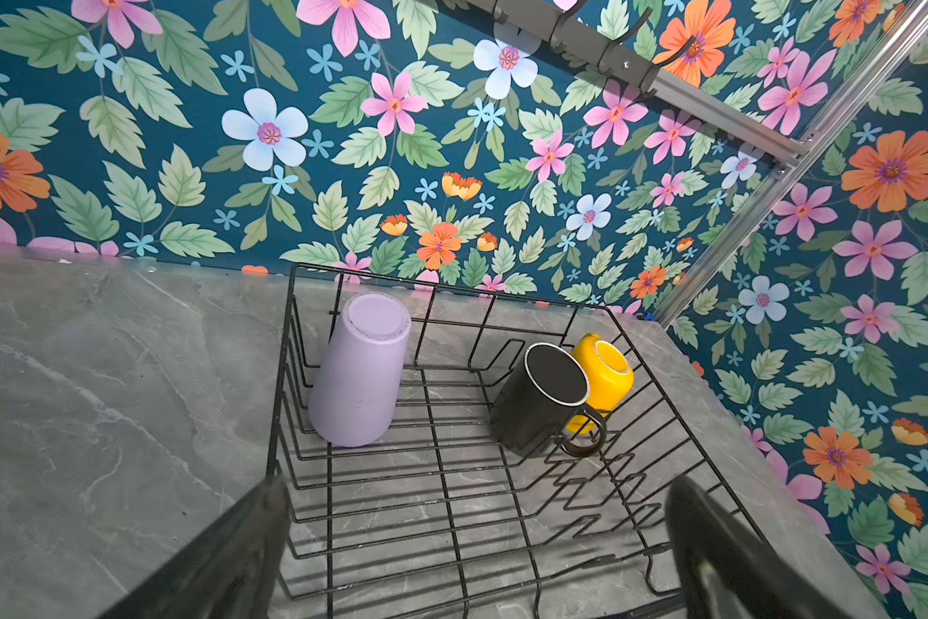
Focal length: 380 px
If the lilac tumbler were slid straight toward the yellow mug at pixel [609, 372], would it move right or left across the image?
right

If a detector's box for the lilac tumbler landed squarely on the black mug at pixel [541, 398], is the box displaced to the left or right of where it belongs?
right

